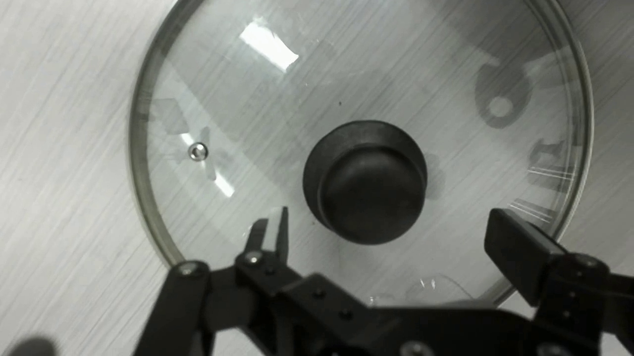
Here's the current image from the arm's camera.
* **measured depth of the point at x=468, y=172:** 206 mm
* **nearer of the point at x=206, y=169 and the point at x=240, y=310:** the point at x=240, y=310
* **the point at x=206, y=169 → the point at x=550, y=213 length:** 201 mm
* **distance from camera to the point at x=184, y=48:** 192 mm
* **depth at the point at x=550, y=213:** 211 mm
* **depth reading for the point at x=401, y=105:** 197 mm
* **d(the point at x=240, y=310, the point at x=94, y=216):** 153 mm
